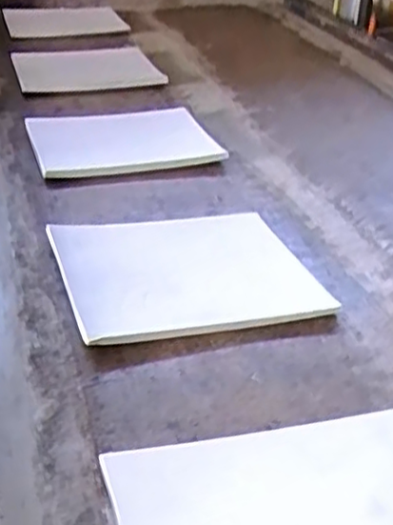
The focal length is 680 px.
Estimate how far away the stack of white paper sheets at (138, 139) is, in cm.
104.7
